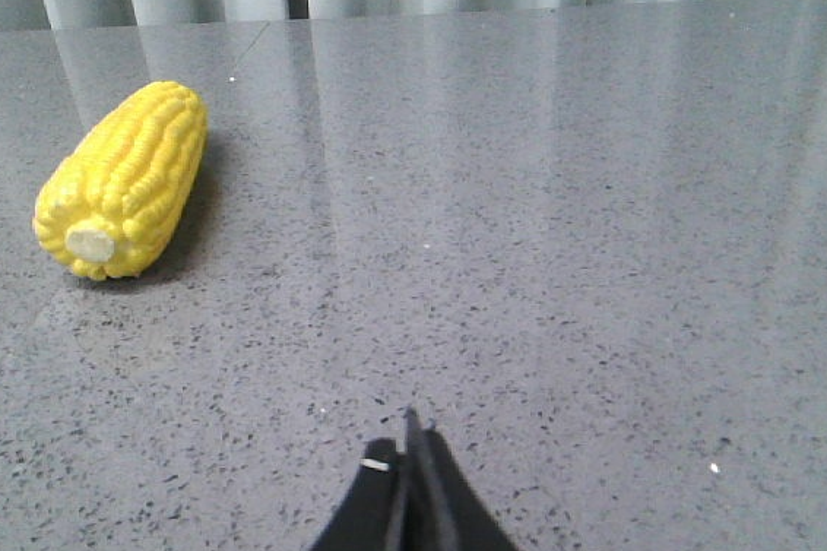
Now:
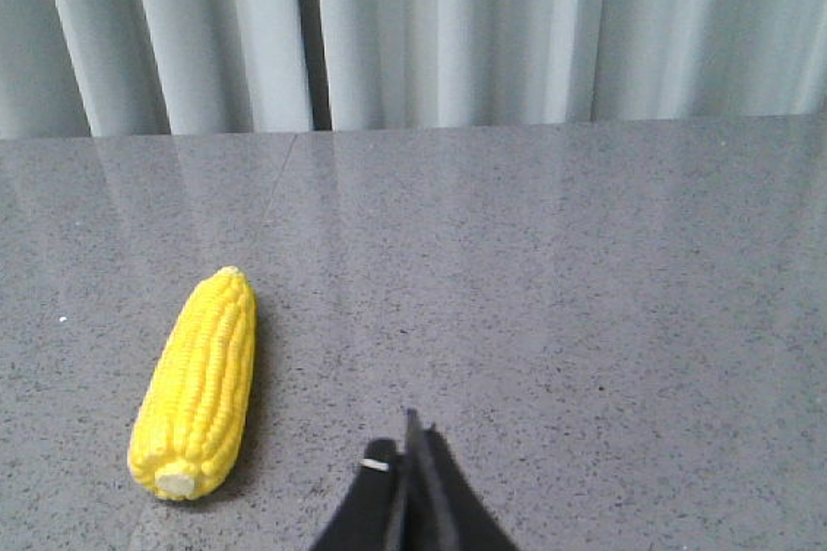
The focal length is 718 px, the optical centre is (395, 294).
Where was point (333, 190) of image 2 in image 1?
[307, 58]
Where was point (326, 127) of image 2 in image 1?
[302, 17]
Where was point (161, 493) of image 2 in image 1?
[76, 264]
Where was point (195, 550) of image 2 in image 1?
[114, 324]
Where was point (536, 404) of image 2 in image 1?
[532, 200]
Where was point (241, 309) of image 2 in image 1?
[187, 107]
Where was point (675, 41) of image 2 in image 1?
out of view
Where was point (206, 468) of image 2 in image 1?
[129, 228]
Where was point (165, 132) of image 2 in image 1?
[130, 24]
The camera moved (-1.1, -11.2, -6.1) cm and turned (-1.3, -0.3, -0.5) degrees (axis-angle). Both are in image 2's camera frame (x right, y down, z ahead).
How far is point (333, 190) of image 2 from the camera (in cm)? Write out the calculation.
Same point in image 1: (307, 58)
Lens distortion: small
With the camera's turn undone = (307, 58) rotated by (1.3, 0.3, 0.5) degrees = (312, 39)
Shift in y = 39 - 190 = -151 px
Pixels from centre = 39 - 294 = -255 px
Depth = (focal length * move down - pixels from centre * move ahead) / shift = (718 * (-11.2) - (-255) * (-6.1)) / (-151) = (-8041.6 - 1555.5) / (-151) = -9597.1 / (-151) = 63.6 cm
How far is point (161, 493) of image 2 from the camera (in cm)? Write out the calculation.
Same point in image 1: (76, 264)
Lens distortion: small
With the camera's turn undone = (76, 264) rotated by (1.3, 0.3, 0.5) degrees = (80, 245)
Shift in y = 245 - 493 = -248 px
Pixels from centre = 245 - 294 = -49 px
Depth = (focal length * move down - pixels from centre * move ahead) / shift = (718 * (-11.2) - (-49) * (-6.1)) / (-248) = (-8041.6 - 298.9) / (-248) = -8340.5 / (-248) = 33.6 cm
